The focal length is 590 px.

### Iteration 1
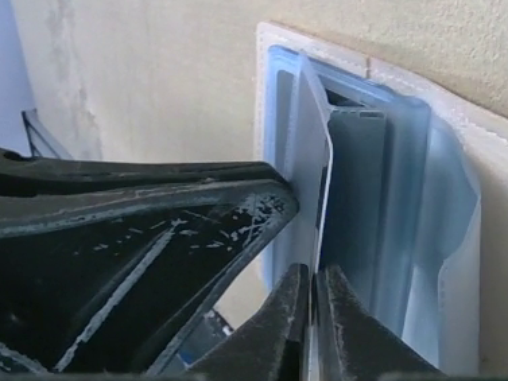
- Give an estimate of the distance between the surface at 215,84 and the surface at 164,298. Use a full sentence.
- From the surface at 215,84 to the surface at 164,298 it is 11.1 centimetres.
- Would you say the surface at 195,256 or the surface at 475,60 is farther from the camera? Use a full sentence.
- Looking at the surface at 195,256 and the surface at 475,60, the one further back is the surface at 195,256.
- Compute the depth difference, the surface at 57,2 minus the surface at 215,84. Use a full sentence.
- Relative to the camera, the surface at 57,2 is deeper than the surface at 215,84 by 20.4 centimetres.
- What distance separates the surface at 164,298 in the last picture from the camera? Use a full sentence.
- Looking through the camera, the surface at 164,298 in the last picture is about 16.8 centimetres away.

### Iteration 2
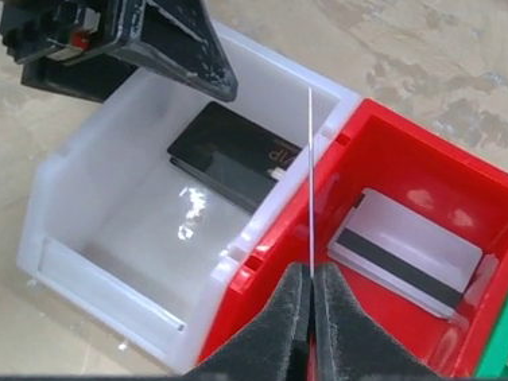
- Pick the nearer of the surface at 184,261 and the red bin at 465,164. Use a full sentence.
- Between the red bin at 465,164 and the surface at 184,261, the nearer to the camera turns out to be the red bin at 465,164.
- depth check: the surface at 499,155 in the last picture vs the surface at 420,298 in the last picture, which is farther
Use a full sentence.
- Of the surface at 499,155 in the last picture and the surface at 420,298 in the last picture, the more remote from the camera is the surface at 499,155 in the last picture.

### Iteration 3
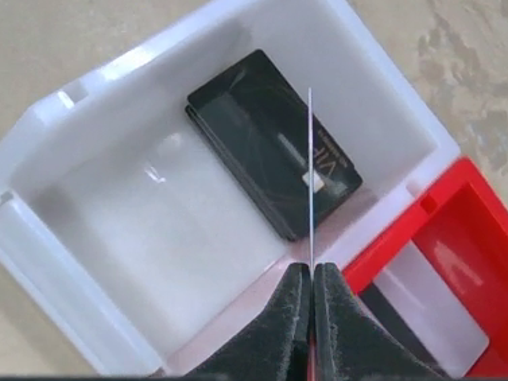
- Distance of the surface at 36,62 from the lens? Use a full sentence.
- The estimated depth of the surface at 36,62 from the camera is 30.0 centimetres.
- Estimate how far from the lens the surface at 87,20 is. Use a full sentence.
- The distance between the lens and the surface at 87,20 is 31.3 centimetres.
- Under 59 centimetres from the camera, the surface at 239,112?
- Yep.
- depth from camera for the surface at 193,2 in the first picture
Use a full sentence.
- The camera is separated from the surface at 193,2 in the first picture by 24.7 centimetres.

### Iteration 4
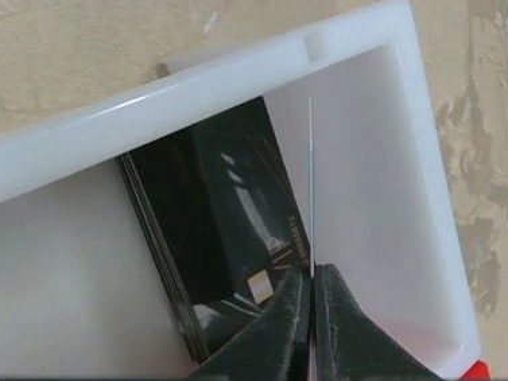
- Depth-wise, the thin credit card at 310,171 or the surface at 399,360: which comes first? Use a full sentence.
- The thin credit card at 310,171 and the surface at 399,360 differ in depth, and the closer of them is the surface at 399,360.
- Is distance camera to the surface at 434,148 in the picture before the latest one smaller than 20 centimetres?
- Nope.

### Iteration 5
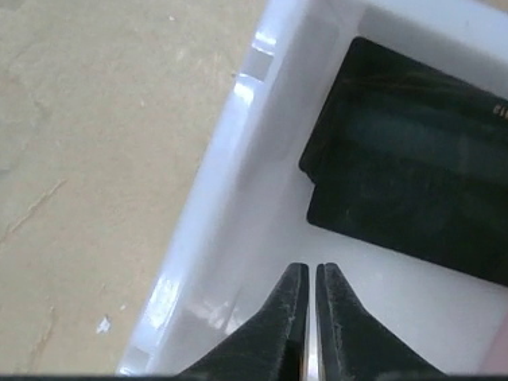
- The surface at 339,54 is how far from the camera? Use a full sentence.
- From where the picture was taken, the surface at 339,54 is about 20.5 centimetres away.
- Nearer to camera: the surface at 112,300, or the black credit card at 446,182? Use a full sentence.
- In the comparison between the surface at 112,300 and the black credit card at 446,182, the closer to the camera is the black credit card at 446,182.
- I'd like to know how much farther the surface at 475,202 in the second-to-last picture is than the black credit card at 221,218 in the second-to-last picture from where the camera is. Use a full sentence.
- The distance from the camera to the surface at 475,202 in the second-to-last picture exceeds that to the black credit card at 221,218 in the second-to-last picture by 9.8 centimetres.
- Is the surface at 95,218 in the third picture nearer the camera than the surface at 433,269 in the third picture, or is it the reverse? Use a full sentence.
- Between the surface at 95,218 in the third picture and the surface at 433,269 in the third picture, the one that comes first in depth is the surface at 95,218 in the third picture.

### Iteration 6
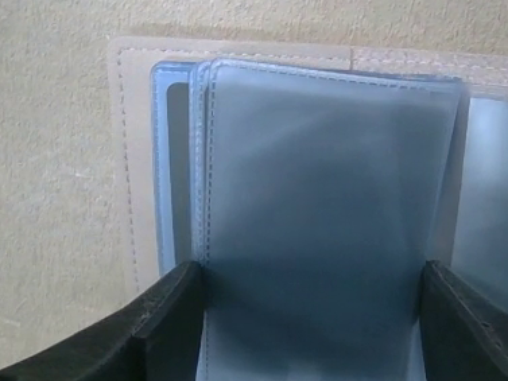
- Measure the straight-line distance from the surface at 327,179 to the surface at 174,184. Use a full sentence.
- The distance of the surface at 327,179 from the surface at 174,184 is about 4.3 centimetres.
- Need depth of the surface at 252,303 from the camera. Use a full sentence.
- In this image, the depth of the surface at 252,303 is roughly 14.6 centimetres.
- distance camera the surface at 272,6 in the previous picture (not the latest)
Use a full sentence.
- The camera depth at the surface at 272,6 in the previous picture (not the latest) is 15.0 centimetres.
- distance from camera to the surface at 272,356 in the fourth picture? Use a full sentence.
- The surface at 272,356 in the fourth picture has a depth from the camera of 8.5 centimetres.
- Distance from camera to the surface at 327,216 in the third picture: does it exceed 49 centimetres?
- Nope.
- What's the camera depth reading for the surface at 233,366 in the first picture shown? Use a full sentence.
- Seen from the camera, the surface at 233,366 in the first picture shown lies at a depth of 8.1 centimetres.
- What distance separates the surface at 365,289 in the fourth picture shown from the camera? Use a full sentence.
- Relative to the camera, the surface at 365,289 in the fourth picture shown sits at a depth of 21.3 centimetres.
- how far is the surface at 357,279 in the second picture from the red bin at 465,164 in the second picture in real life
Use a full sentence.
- Going straight from the red bin at 465,164 in the second picture to the surface at 357,279 in the second picture covers 10.2 centimetres.
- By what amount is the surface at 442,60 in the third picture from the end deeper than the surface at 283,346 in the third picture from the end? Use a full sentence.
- The camera's distance to the surface at 442,60 in the third picture from the end is greater than its distance to the surface at 283,346 in the third picture from the end by 18.9 centimetres.
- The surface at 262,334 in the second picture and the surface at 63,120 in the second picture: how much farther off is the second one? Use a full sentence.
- How much farther the surface at 63,120 in the second picture is than the surface at 262,334 in the second picture from the camera: 33.7 centimetres.
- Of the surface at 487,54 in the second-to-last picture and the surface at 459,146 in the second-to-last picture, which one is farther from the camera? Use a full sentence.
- Between the surface at 459,146 in the second-to-last picture and the surface at 487,54 in the second-to-last picture, the object deeper in the scene is the surface at 459,146 in the second-to-last picture.
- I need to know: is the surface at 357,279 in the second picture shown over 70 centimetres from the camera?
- Nope.
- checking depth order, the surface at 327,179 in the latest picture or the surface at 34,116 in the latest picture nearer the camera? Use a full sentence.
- Looking at the surface at 327,179 in the latest picture and the surface at 34,116 in the latest picture, the camera sits closer to the surface at 327,179 in the latest picture.
